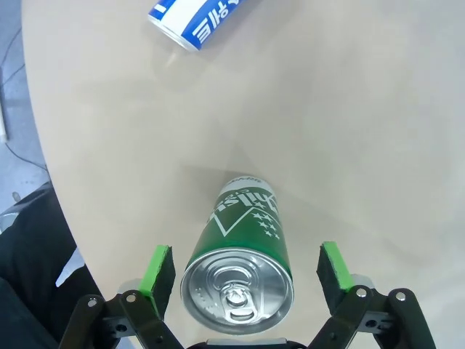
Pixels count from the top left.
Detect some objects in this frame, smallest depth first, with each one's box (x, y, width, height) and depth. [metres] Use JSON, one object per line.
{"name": "green soda can", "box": [181, 177, 113, 157], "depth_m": 0.111}
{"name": "blue and white can", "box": [148, 0, 95, 52], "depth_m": 0.161}

